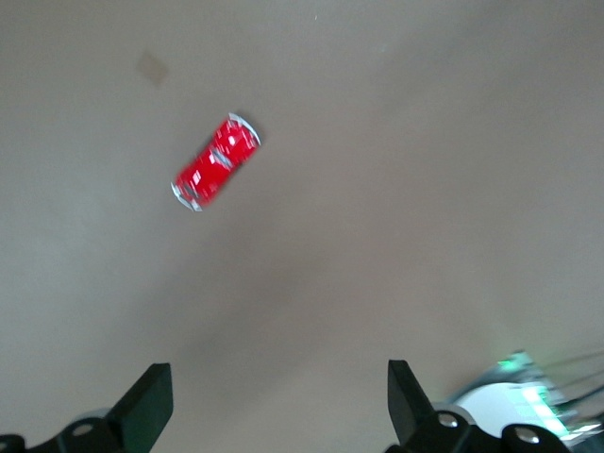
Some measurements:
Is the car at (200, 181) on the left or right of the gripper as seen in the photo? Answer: left
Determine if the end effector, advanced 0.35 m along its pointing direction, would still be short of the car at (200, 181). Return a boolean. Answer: false
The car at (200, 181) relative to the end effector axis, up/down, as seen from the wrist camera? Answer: up by 0.096 m
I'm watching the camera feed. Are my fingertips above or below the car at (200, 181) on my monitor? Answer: below
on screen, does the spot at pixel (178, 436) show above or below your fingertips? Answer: below
